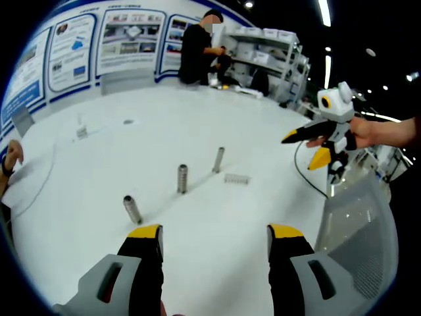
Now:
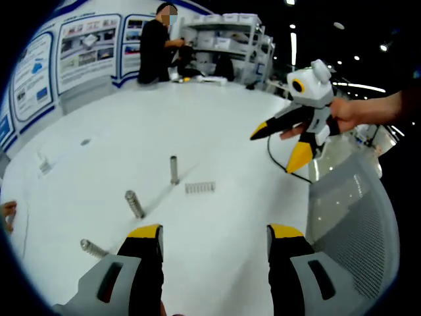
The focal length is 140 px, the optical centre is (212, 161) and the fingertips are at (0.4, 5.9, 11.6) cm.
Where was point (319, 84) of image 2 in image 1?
[342, 102]
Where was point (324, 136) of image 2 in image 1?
[342, 146]
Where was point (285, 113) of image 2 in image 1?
[312, 125]
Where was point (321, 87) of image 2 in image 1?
[344, 106]
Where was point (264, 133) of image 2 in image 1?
[293, 139]
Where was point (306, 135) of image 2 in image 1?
[327, 142]
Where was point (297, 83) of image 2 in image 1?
[324, 99]
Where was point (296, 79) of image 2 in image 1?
[324, 96]
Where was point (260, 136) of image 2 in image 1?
[289, 141]
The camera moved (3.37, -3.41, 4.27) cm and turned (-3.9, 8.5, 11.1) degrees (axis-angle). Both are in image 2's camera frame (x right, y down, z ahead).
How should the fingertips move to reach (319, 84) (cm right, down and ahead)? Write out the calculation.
Same point in image 1: (342, 102)
Lens distortion: too large to triangulate
Depth ≈ 14.8 cm
Right of the camera ≈ 16.9 cm
Down from the camera ≈ -12.2 cm
Offset = (right, down, depth) - fingertips = (16.9, -12.2, 14.8) - (0.4, 5.9, 11.6) = (16.5, -18.1, 3.2) cm
Between the fingers? no
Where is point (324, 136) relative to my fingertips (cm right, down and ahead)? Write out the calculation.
Same point in image 1: (342, 146)
Lens distortion: too large to triangulate
Depth ≈ 14.9 cm
Right of the camera ≈ 15.8 cm
Down from the camera ≈ -3.5 cm
Offset = (right, down, depth) - fingertips = (15.8, -3.5, 14.9) - (0.4, 5.9, 11.6) = (15.4, -9.4, 3.3) cm
Between the fingers? no
